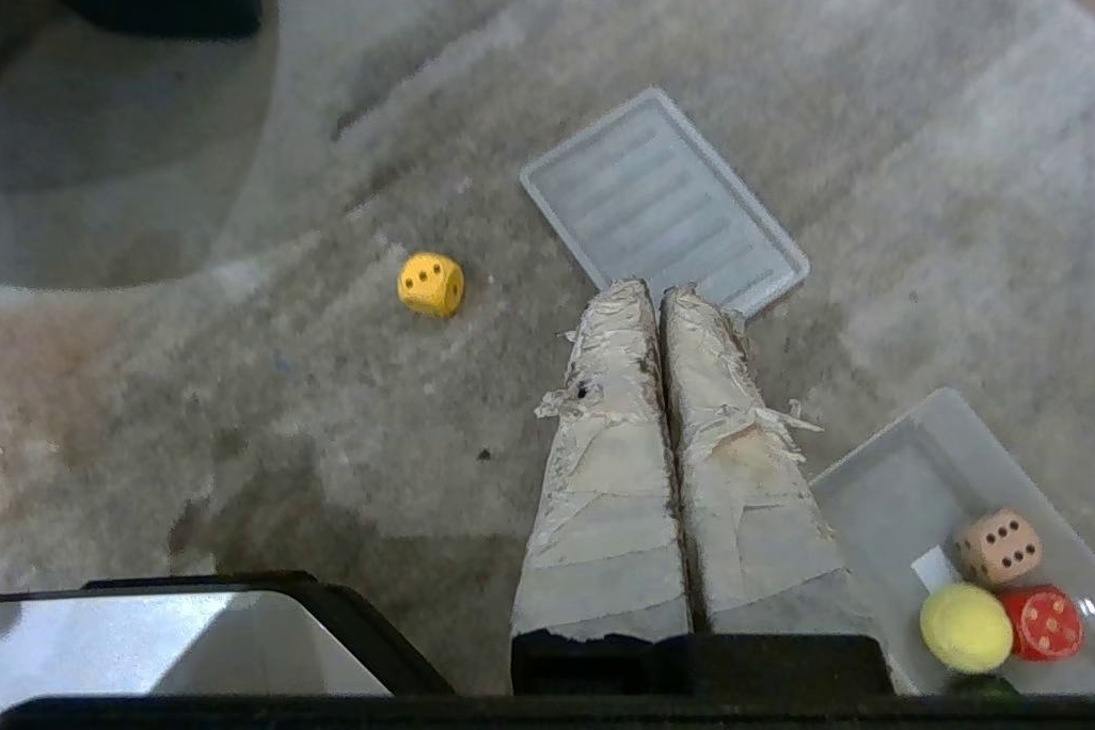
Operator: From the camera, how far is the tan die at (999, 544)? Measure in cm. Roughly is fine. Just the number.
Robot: 54
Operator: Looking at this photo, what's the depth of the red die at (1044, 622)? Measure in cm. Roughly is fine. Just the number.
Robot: 52
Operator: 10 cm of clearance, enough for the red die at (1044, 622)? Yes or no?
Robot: yes
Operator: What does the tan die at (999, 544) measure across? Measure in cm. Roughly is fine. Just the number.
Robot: 6
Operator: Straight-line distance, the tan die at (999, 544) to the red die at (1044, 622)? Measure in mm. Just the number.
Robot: 62
